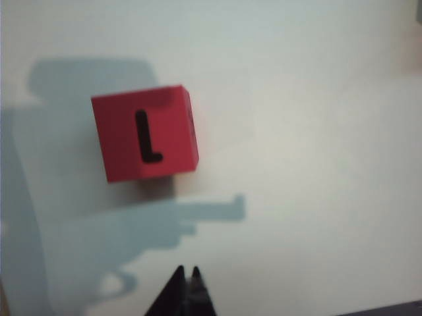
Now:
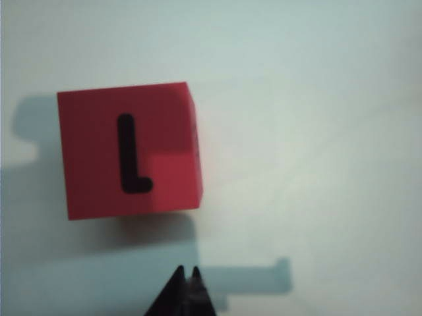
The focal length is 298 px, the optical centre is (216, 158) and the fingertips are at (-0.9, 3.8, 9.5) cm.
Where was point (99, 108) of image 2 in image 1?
[122, 108]
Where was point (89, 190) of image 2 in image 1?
[121, 164]
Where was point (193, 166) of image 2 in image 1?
[189, 142]
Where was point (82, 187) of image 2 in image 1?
[116, 162]
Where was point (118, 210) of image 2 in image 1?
[140, 175]
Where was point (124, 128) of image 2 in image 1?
[141, 120]
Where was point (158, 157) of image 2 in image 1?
[165, 138]
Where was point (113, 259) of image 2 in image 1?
[136, 211]
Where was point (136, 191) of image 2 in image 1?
[152, 162]
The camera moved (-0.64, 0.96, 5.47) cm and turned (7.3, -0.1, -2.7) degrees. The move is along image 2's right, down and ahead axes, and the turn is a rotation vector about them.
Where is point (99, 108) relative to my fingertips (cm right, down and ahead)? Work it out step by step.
Same point in image 1: (122, 108)
Lens distortion: small
Without the rotation = (122, 108) rotated by (-7.3, 0.1, 2.7) degrees = (125, 142)
Disparity in y = 142 - 108 = 34 px
Pixels from centre = 142 - 158 = -16 px
Depth = (focal length * move down - pixels from centre * move ahead) / disparity = (298 * 0.96 - (-16) * 5.47) / 34 = (286.08 - (-87.52)) / 34 = 373.6 / 34 = 11.0 cm
Right of the camera = (x - centre x) * depth / focal length = (99 - 216) * 11.0 / 298 = -4.3 cm
Down from the camera = (y - centre y) * depth / focal length = (108 - 158) * 11.0 / 298 = -1.8 cm
Offset = (right, down, depth) - fingertips = (-4.3, -1.8, 11.0) - (-0.9, 3.8, 9.5) = (-3.4, -5.6, 1.5) cm
Would closing now pinch that exact spot? no
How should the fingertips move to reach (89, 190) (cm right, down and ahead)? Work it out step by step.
Same point in image 1: (121, 164)
Lens distortion: small
Without the rotation = (121, 164) rotated by (-7.3, 0.1, 2.7) degrees = (120, 198)
Disparity in x = 120 - 89 = 31 px
Pixels from centre = 120 - 216 = -96 px
Depth = (focal length * move right - pixels from centre * move ahead) / disparity = (298 * (-0.64) - (-96) * 5.47) / 31 = (-190.72 - (-525.12)) / 31 = 334.4 / 31 = 10.8 cm
Right of the camera = (x - centre x) * depth / focal length = (89 - 216) * 10.8 / 298 = -4.6 cm
Down from the camera = (y - centre y) * depth / focal length = (190 - 158) * 10.8 / 298 = 1.2 cm
Offset = (right, down, depth) - fingertips = (-4.6, 1.2, 10.8) - (-0.9, 3.8, 9.5) = (-3.7, -2.6, 1.3) cm
Would closing now pinch that exact spot? no
